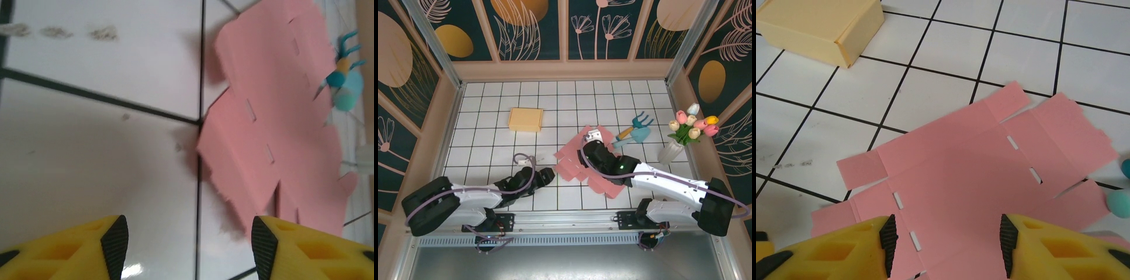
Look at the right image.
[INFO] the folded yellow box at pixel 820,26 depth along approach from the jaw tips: 10.8in
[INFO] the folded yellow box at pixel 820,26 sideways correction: left: 6.5in
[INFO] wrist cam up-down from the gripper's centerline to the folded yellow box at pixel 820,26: up: 3.0in
